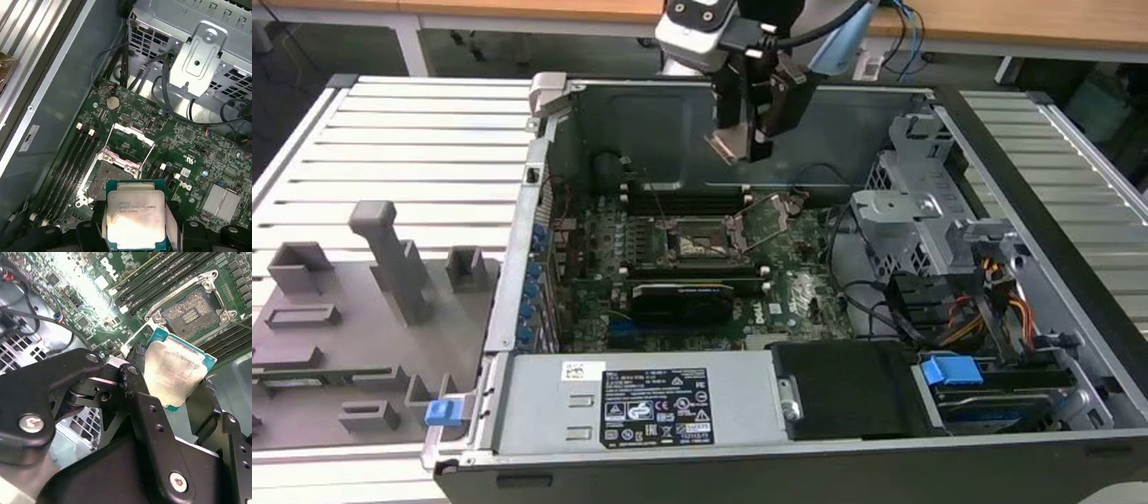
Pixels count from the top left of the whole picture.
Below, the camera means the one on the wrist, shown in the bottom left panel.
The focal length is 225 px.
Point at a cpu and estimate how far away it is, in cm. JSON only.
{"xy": [173, 372], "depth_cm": 14.6}
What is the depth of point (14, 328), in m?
0.247
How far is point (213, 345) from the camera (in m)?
0.308
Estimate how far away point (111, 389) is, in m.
0.106
